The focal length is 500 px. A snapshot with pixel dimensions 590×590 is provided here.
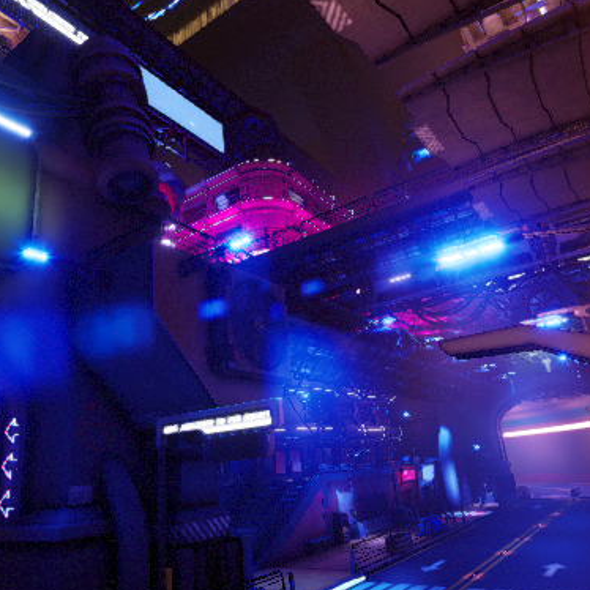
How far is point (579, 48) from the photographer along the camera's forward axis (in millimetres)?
10297

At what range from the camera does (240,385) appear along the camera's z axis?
19.6 m

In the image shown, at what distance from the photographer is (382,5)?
29.1 feet

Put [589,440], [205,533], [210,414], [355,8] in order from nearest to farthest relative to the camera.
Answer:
[355,8], [210,414], [205,533], [589,440]

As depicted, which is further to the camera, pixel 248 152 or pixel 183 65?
pixel 248 152

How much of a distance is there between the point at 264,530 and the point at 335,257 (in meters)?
18.1

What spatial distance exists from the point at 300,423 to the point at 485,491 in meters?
25.8

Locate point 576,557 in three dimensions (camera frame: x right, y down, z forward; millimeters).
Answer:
(14278, 13425, 26532)

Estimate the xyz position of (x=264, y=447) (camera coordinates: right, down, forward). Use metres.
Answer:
(-0.96, 4.53, 14.96)

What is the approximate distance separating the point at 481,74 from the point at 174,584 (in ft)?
60.0

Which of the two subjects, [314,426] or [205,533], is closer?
[205,533]

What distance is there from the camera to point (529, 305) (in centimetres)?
6222

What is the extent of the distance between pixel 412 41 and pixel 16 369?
18.7 meters

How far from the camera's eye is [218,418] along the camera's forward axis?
16234mm

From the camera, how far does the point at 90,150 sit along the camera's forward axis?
2136 centimetres

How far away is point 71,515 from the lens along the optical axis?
57.5 ft

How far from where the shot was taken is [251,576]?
2041 cm

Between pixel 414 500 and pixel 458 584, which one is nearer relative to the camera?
pixel 458 584

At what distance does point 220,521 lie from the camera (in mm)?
20580

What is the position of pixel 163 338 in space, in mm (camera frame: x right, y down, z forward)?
(-4666, 1526, 17459)

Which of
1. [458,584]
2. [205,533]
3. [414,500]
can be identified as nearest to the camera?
[205,533]

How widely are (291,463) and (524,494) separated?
32.3m

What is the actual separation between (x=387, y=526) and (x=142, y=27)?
50193 mm
